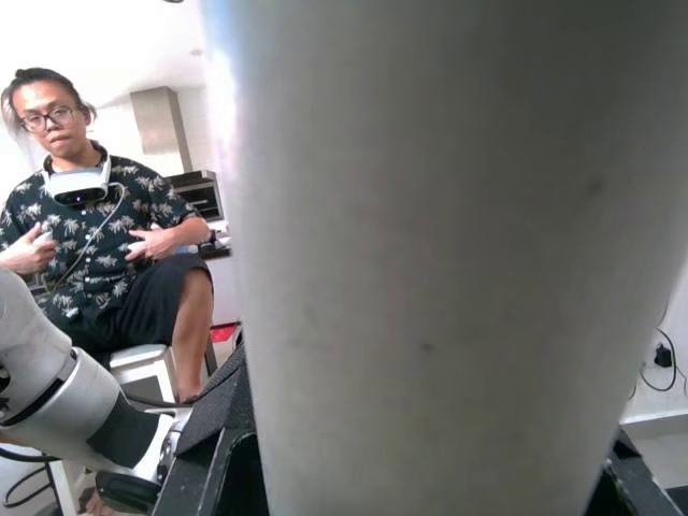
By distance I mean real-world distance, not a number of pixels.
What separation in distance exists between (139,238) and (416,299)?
1256 mm

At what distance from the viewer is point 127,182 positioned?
3.997 feet

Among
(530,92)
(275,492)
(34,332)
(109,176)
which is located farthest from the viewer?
(109,176)

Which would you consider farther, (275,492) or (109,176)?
(109,176)

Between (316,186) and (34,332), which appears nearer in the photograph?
(316,186)

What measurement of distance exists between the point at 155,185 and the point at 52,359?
3.493 feet

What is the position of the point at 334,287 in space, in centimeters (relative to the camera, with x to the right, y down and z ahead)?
(-0.1, 0.4, 4.9)

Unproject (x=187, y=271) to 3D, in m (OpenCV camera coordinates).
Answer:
(-0.398, 0.043, 1.109)

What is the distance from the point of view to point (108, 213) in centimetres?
117.4

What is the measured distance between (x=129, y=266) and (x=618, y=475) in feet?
4.114

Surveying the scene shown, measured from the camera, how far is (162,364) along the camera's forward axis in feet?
3.645

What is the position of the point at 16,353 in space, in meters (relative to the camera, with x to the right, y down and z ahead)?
(-0.210, 0.063, 0.279)

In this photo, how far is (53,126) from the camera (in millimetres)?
1139

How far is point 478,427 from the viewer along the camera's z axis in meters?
0.053

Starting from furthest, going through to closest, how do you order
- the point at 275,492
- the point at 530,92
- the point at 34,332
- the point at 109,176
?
the point at 109,176 → the point at 34,332 → the point at 275,492 → the point at 530,92

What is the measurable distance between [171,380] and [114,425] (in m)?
0.866

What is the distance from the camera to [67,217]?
115.8cm

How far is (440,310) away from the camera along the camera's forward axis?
0.154 feet

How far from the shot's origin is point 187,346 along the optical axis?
1114 mm

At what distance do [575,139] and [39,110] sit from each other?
1.398m

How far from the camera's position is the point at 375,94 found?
0.134 feet

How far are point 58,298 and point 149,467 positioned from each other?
1.030m
